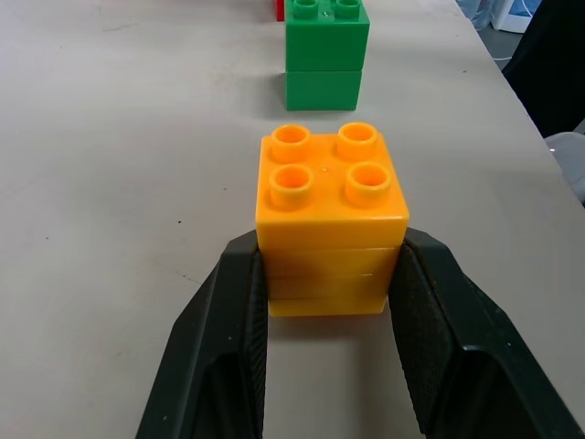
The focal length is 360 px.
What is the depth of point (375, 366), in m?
0.085
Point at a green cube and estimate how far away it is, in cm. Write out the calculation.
Pixel: (327, 31)
Edge pixels: (286, 35), (367, 35)
Span in the image = 367 - 286 = 81 px
Real span: about 3.0 cm
Distance from the camera = focal length * real span / span in the image = 360 * 3.0 / 81 = 13.3 cm
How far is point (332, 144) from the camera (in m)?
0.095
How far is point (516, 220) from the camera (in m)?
0.118
